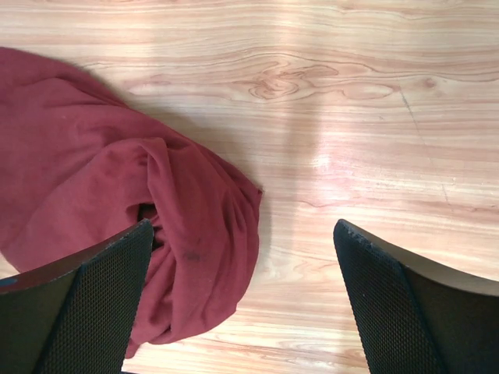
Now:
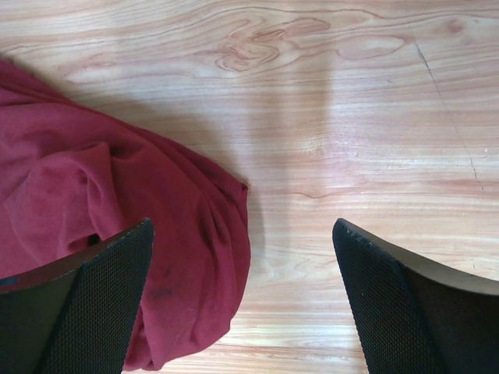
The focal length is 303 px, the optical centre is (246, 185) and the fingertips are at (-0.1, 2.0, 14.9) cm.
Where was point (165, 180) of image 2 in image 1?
[203, 171]
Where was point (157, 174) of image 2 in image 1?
[199, 166]
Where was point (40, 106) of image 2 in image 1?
[108, 107]
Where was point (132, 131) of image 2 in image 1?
[178, 134]
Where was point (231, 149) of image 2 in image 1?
[252, 160]
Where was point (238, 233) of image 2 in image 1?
[251, 228]
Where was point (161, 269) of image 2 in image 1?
[195, 236]
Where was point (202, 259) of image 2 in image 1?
[223, 240]
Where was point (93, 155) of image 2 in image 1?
[154, 143]
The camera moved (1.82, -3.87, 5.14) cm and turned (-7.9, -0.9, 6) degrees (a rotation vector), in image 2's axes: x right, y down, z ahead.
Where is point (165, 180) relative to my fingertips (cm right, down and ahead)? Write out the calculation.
Same point in image 1: (203, 171)
Lens distortion: small
Without the rotation = (203, 171) rotated by (7.9, 0.9, -6) degrees = (204, 133)
Parallax in y = 133 - 180 = -47 px
Pixels from centre = 133 - 185 = -52 px
Depth = (focal length × move down - pixels from centre × move ahead) / parallax = (303 × (-3.87) - (-52) × 5.14) / (-47) = (-1172.61 - (-267.28)) / (-47) = -905.33 / (-47) = 19.3 cm
Right of the camera = (x - centre x) × depth / focal length = (165 - 246) × 19.3 / 303 = -5.2 cm
Down from the camera = (y - centre y) × depth / focal length = (180 - 185) × 19.3 / 303 = -0.3 cm
Offset = (right, down, depth) - fingertips = (-5.2, -0.3, 19.3) - (-0.1, 2.0, 14.9) = (-5.1, -2.3, 4.4) cm
Between the fingers? no
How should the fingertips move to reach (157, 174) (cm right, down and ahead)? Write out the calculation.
Same point in image 1: (199, 166)
Lens distortion: small
Without the rotation = (199, 166) rotated by (7.9, 0.9, -6) degrees = (199, 128)
Parallax in y = 128 - 174 = -46 px
Pixels from centre = 128 - 185 = -57 px
Depth = (focal length × move down - pixels from centre × move ahead) / parallax = (303 × (-3.87) - (-57) × 5.14) / (-46) = (-1172.61 - (-292.98)) / (-46) = -879.63 / (-46) = 19.1 cm
Right of the camera = (x - centre x) × depth / focal length = (157 - 246) × 19.1 / 303 = -5.6 cm
Down from the camera = (y - centre y) × depth / focal length = (174 - 185) × 19.1 / 303 = -0.7 cm
Offset = (right, down, depth) - fingertips = (-5.6, -0.7, 19.1) - (-0.1, 2.0, 14.9) = (-5.5, -2.7, 4.2) cm
Between the fingers? no
